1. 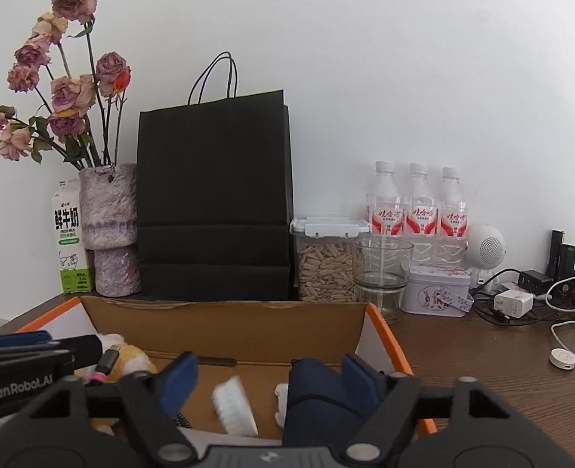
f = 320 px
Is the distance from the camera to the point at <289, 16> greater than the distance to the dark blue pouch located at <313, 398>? yes
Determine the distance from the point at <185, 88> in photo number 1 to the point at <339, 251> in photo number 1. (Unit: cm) Looks like 43.2 cm.
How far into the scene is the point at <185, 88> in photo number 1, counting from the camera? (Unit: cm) About 56.9 cm from the camera.
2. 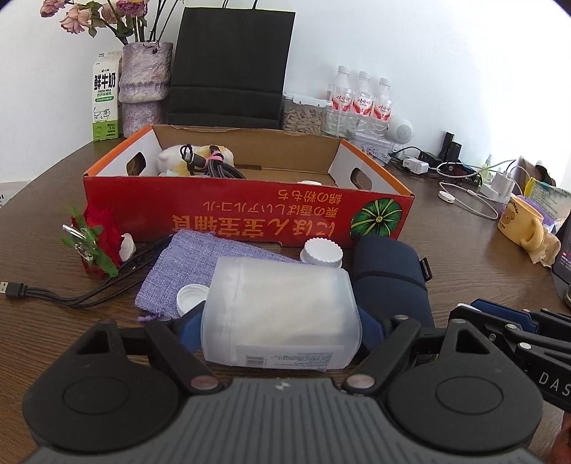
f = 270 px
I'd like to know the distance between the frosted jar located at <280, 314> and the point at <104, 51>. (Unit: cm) Approximately 82.5 cm.
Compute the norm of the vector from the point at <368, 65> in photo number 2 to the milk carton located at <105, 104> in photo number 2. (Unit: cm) My estimate is 69.8 cm.
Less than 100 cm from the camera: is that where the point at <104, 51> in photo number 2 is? yes
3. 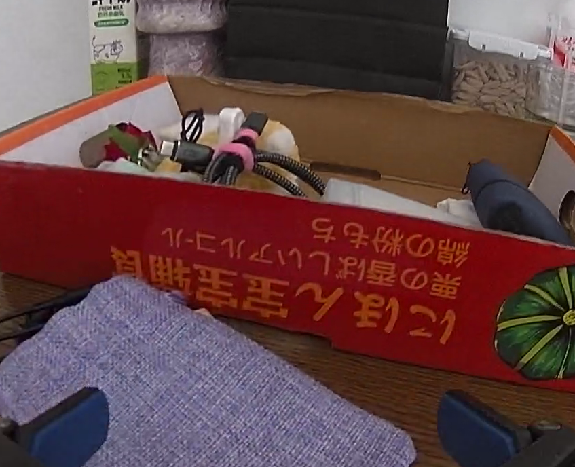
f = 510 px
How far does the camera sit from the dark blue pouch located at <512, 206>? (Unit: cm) Looks like 20.9 cm.
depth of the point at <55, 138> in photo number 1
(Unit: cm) 52.1 cm.
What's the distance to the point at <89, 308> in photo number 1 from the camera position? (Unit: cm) About 31.9 cm.
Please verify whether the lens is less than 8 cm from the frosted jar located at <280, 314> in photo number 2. no
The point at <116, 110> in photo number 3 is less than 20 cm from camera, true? no
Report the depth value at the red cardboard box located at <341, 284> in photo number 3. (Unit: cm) 20.0 cm from the camera.
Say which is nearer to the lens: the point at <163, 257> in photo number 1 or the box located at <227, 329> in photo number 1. The box located at <227, 329> in photo number 1, I think.
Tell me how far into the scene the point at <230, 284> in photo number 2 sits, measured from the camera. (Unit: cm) Its depth is about 13.5 cm.
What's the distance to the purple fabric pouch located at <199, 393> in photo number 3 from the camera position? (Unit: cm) Looks like 17.5 cm.
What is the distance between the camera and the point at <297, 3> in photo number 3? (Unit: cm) Depth: 54.3 cm.
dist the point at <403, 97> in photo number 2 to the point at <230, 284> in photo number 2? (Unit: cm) That's roughly 78.6 cm.
